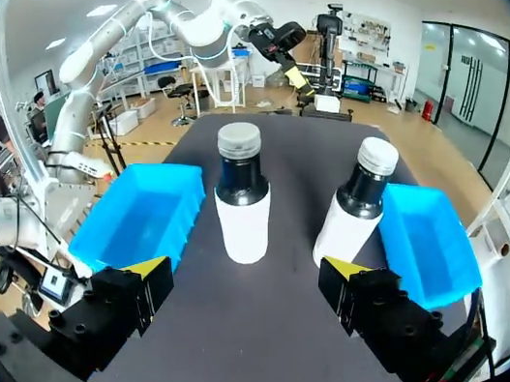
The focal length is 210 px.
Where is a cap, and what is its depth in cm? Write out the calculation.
Pixel: (239, 138)
Opposite edges: (218, 140), (260, 140)
Size in the image = 260 - 218 = 42 px
Physical size ≈ 3.7 cm
Distance from the camera = focal length · physical size / size in the image = 210 · 3.7 / 42 = 18.5 cm
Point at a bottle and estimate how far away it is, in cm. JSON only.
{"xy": [355, 211], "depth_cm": 19.2}
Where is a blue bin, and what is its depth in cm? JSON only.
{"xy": [142, 220], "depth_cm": 33.6}
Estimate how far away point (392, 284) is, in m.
0.061
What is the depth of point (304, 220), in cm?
35.2
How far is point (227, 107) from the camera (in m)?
2.763
